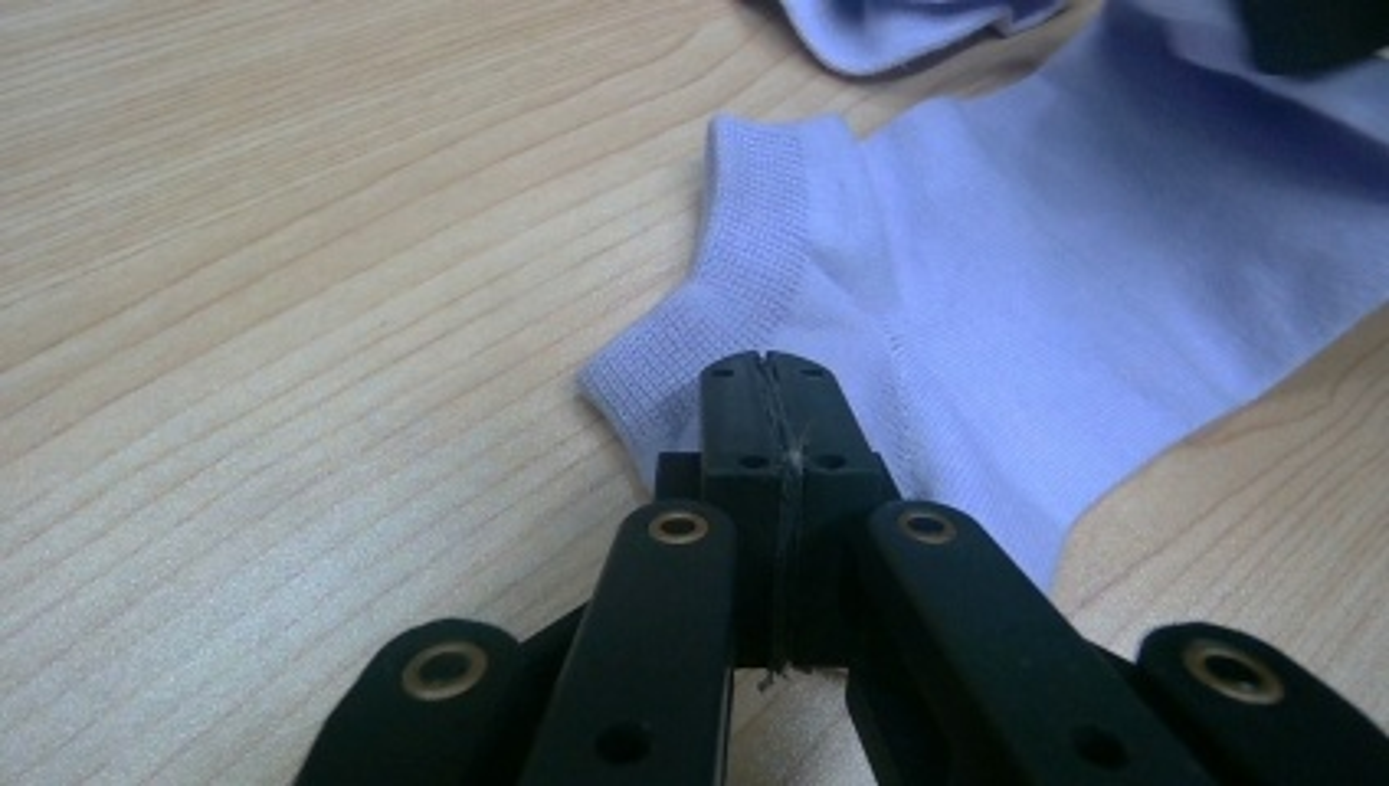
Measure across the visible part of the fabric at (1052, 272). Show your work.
Real size ~ 11.7 cm
Endpoints: (709, 179), (1322, 346)
Size in pixels = sqrt((1322 - 709)**2 + (346 - 179)**2) = 635 px
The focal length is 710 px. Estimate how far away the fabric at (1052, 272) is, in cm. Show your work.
Depth = focal length * real size / size in pixels = 710 * 11.7 / 635 = 13.1 cm
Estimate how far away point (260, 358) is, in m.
0.114
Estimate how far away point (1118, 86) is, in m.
0.149
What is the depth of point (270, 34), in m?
0.148
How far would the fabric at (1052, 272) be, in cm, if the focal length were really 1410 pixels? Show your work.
Depth = focal length * real size / size in pixels = 1410 * 11.7 / 635 = 26.0 cm
